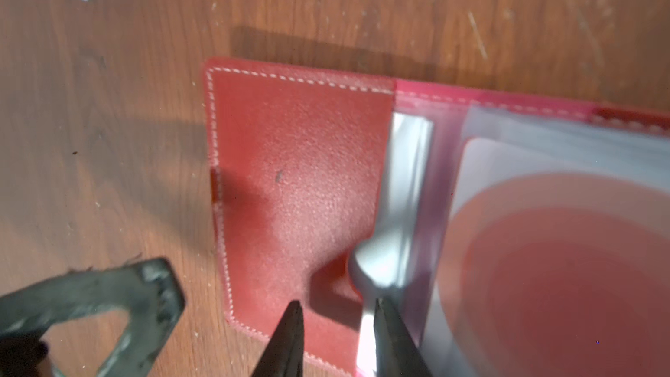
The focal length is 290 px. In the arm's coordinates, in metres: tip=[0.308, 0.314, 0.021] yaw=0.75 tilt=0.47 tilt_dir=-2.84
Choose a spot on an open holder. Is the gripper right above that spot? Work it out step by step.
Open holder: pixel (300, 176)
Where the gripper would land: (340, 311)
Gap right in the picture ~ -0.012 m
Gap up in the picture ~ 0.043 m
Picture right, in the arm's axes = (cos(yaw), sin(yaw)) = (cos(0.75), sin(0.75)) = (0.732, 0.682)
Picture up, in the arm's axes = (-sin(yaw), cos(yaw)) = (-0.682, 0.732)
Move = gap right * picture right + gap up * picture up = -0.012 * (0.732, 0.682) + 0.043 * (-0.682, 0.732) = (-0.038, 0.023) m
Goal = tip + move = (0.308, 0.314) + (-0.038, 0.023) = (0.270, 0.337) m
Distance to move = sqrt((-0.038)**2 + 0.023**2) = 0.044 m
Lined up (within 0.02 m)? 0.044 >= 0.02, so no
